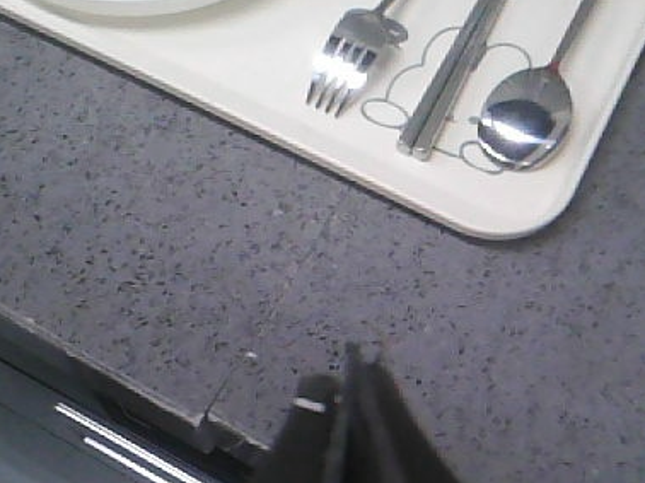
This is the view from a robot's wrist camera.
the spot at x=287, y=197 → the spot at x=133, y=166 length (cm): 7
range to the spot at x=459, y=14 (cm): 39
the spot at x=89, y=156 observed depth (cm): 35
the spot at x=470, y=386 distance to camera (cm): 31
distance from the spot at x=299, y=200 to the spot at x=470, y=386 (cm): 10
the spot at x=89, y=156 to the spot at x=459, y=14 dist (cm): 18
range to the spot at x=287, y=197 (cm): 34
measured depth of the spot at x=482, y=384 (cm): 31
